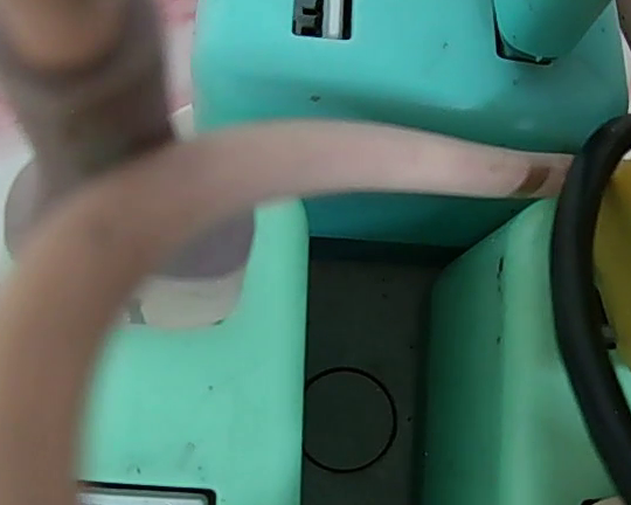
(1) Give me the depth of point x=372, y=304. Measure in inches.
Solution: Its depth is about 3.9 inches.
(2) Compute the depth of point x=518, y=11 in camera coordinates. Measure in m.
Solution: The camera is 0.064 meters from point x=518, y=11.
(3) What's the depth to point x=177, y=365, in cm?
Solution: 6.0 centimeters, roughly.
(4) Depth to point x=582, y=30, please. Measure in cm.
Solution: Point x=582, y=30 sits about 6.3 centimeters away.
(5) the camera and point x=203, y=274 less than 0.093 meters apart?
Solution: yes
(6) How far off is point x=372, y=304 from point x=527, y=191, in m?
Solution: About 0.036 meters apart.
